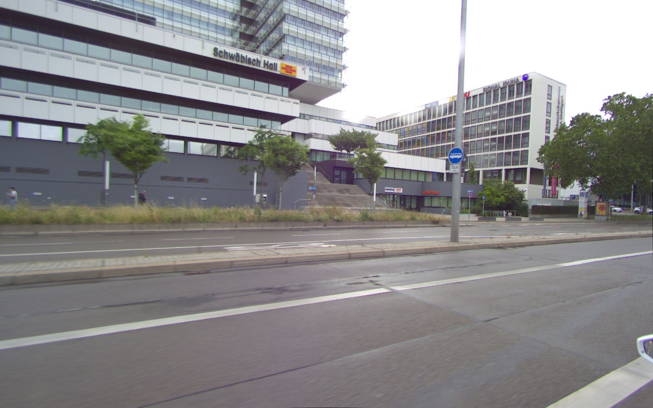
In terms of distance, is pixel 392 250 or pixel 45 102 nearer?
pixel 392 250

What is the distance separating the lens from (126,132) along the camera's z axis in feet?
60.8

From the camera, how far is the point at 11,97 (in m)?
28.9

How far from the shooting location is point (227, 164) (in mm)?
40129

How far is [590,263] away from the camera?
29.8 feet

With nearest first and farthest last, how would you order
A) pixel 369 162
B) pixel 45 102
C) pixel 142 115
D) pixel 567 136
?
1. pixel 142 115
2. pixel 369 162
3. pixel 45 102
4. pixel 567 136

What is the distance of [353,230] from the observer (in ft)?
61.1

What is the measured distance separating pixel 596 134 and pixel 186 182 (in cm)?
5195

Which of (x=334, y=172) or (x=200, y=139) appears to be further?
(x=334, y=172)

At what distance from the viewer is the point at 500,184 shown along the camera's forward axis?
191ft

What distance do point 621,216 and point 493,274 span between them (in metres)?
57.0

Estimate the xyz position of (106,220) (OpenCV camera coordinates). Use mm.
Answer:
(-10835, 660, 16325)

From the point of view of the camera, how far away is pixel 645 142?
43797 millimetres

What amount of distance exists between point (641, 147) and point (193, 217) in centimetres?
5730

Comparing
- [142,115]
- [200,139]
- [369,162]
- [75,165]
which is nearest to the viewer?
[142,115]

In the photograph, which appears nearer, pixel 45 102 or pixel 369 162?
pixel 369 162

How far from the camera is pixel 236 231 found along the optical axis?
16.9 m

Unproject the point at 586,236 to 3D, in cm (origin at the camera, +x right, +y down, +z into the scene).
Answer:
(1272, 142, 1657)

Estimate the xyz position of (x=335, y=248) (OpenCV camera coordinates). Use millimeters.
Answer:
(177, 1122, 9266)

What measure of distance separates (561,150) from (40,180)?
62.5 m

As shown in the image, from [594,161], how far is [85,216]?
5615 centimetres

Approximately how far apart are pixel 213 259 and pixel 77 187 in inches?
1325

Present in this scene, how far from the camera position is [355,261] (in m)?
8.64
